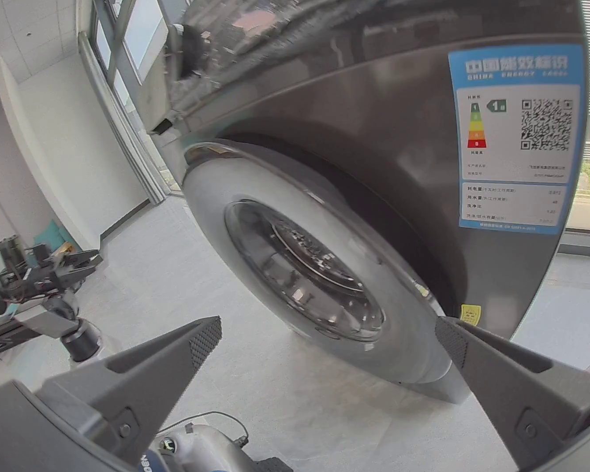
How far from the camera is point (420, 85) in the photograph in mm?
90

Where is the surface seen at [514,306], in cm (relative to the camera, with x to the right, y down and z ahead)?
(18.3, 6.8, 14.2)

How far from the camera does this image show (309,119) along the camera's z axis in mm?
150

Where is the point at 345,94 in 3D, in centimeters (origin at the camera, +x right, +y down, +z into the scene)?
(2.9, -8.5, 12.0)

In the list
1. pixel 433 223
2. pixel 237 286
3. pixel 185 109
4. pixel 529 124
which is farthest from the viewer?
pixel 237 286

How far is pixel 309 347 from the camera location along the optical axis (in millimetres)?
738

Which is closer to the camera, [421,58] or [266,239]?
[421,58]

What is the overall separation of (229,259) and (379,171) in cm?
39.9

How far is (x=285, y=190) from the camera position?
0.161 m

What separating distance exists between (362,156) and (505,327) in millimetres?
216

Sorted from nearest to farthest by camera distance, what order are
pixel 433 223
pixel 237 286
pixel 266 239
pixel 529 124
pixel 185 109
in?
pixel 529 124
pixel 433 223
pixel 185 109
pixel 266 239
pixel 237 286

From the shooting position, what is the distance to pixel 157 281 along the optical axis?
1491 mm

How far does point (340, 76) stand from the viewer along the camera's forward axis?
0.113 metres

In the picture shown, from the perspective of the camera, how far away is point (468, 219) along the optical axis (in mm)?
124

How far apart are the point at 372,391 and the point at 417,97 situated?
698 mm

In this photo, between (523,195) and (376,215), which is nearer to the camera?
(523,195)

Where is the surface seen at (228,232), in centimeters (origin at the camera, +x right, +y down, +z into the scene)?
(-12.1, -0.6, 41.7)

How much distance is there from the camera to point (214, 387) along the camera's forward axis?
74.7 cm

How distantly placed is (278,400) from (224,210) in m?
0.617

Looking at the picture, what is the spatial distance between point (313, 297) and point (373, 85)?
437 millimetres

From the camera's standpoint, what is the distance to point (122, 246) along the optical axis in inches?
96.88

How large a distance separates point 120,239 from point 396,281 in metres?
3.523

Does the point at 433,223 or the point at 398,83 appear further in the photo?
the point at 433,223
